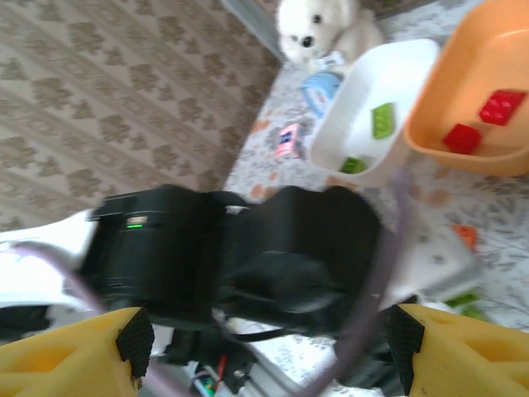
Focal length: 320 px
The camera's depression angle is 36°.
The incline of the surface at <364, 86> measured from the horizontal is 79°.
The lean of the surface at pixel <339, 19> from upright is 4°.
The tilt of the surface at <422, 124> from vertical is 11°.
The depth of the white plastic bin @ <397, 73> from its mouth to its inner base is 62 millimetres.
